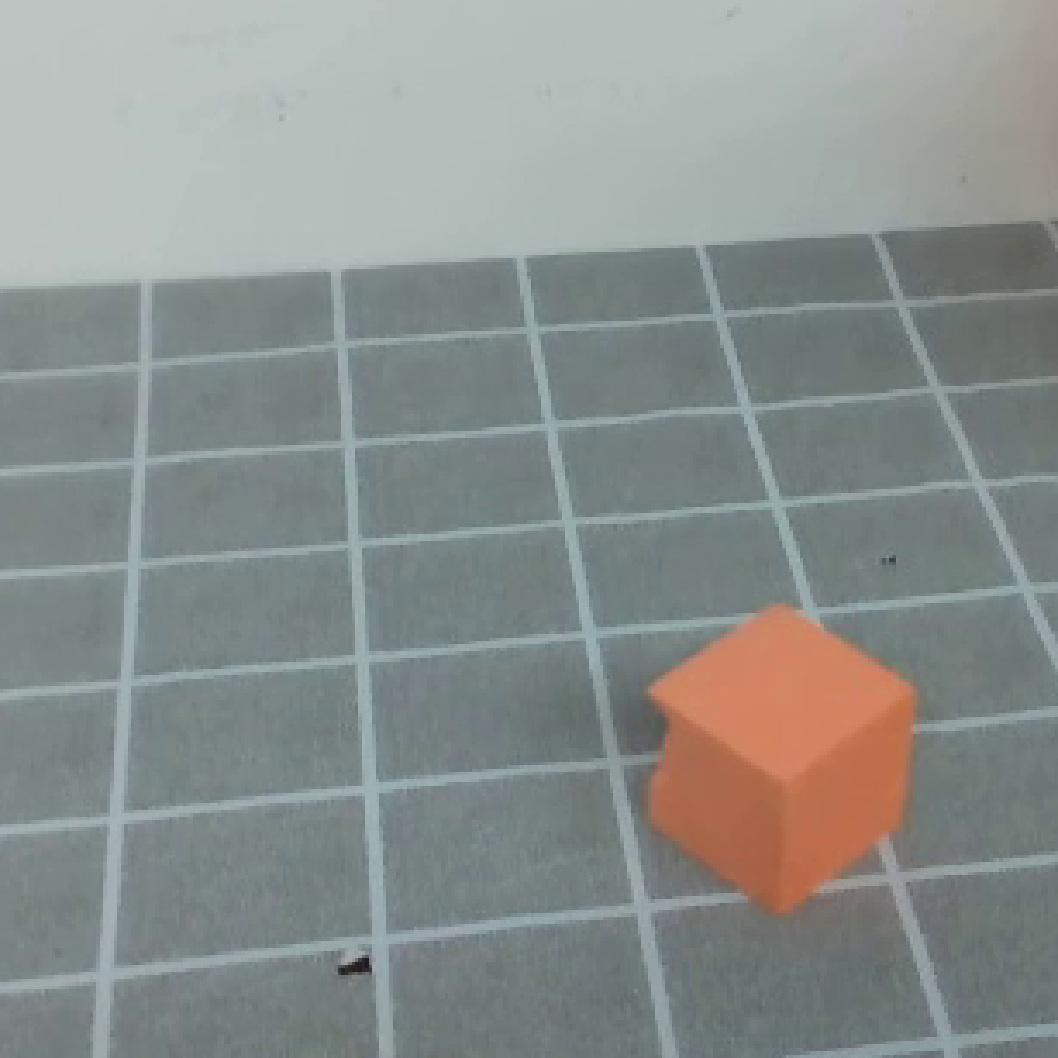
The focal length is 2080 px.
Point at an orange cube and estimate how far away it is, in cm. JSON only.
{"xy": [784, 749], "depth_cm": 37.6}
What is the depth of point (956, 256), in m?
0.581
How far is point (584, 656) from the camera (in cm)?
45.1
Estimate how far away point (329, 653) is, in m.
0.452
